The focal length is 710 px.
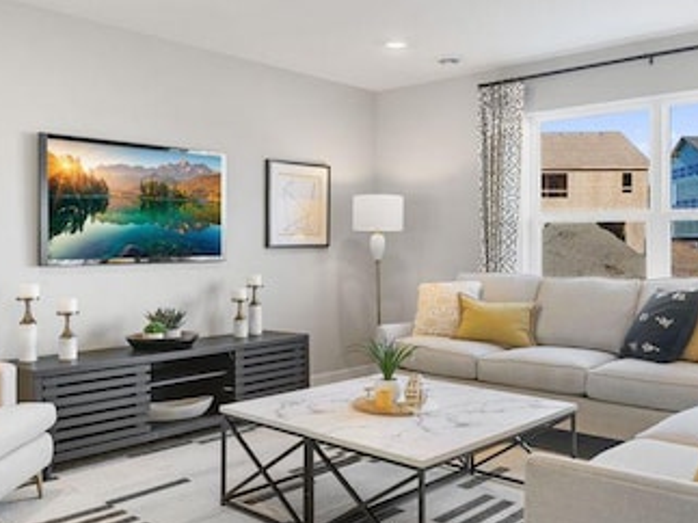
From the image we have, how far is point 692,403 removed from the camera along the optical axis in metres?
3.48

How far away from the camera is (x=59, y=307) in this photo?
3.88 metres

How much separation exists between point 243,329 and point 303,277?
3.09 feet

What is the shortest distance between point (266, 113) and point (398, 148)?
51.4 inches

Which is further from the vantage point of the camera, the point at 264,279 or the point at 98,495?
the point at 264,279

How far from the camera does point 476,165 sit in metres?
5.49

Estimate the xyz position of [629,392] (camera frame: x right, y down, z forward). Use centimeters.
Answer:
(145, 67, 367)

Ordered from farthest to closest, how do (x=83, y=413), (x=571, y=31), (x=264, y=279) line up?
1. (x=264, y=279)
2. (x=571, y=31)
3. (x=83, y=413)

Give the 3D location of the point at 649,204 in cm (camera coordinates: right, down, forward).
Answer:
(207, -40, 487)

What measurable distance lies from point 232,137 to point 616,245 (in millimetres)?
2857

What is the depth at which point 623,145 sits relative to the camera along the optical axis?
16.4 feet

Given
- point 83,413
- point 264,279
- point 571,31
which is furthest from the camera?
point 264,279

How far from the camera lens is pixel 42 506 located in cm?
313

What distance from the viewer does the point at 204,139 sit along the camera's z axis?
4.84 meters

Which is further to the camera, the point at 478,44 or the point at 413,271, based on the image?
the point at 413,271

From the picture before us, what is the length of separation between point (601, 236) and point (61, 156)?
12.1ft

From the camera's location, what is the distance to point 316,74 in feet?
18.2

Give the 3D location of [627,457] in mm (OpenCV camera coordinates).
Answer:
(898, 627, 2299)

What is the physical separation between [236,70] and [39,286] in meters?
2.05

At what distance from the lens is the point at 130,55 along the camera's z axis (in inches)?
174

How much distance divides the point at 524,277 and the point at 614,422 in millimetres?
1415

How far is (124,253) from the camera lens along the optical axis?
14.4ft

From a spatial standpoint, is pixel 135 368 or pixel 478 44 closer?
pixel 135 368
